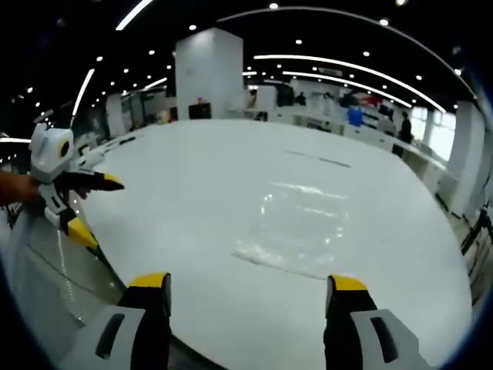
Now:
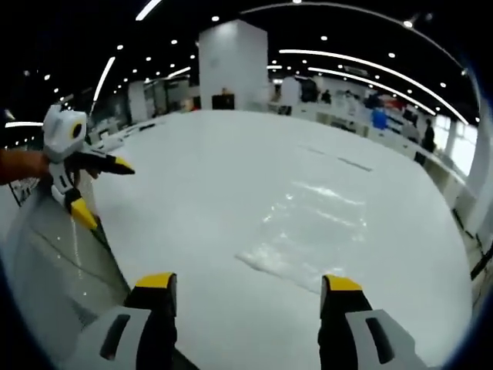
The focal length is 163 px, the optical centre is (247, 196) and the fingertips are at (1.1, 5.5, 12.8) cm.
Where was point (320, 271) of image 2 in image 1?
[315, 261]
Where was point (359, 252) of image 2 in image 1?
[348, 243]
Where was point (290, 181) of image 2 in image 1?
[274, 182]
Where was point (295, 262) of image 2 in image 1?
[289, 253]
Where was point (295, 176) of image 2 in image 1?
[278, 178]
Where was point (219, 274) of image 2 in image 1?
[218, 272]
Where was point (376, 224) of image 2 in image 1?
[361, 216]
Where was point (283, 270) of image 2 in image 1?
[278, 261]
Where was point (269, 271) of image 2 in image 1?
[265, 264]
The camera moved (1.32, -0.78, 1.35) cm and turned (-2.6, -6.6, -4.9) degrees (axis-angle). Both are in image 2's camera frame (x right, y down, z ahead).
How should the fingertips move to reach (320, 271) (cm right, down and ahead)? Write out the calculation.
In image 1: (315, 261)
Lens distortion: too large to triangulate
Estimated depth ≈ 17.4 cm
Right of the camera ≈ 9.1 cm
Down from the camera ≈ 9.4 cm
Offset = (right, down, depth) - fingertips = (9.1, 9.4, 17.4) - (1.1, 5.5, 12.8) = (8.0, 3.9, 4.6) cm
Between the fingers? no
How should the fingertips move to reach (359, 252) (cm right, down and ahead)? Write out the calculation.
In image 1: (348, 243)
Lens distortion: too large to triangulate
Estimated depth ≈ 18.9 cm
Right of the camera ≈ 16.6 cm
Down from the camera ≈ 8.2 cm
Offset = (right, down, depth) - fingertips = (16.6, 8.2, 18.9) - (1.1, 5.5, 12.8) = (15.5, 2.7, 6.1) cm
Between the fingers? no
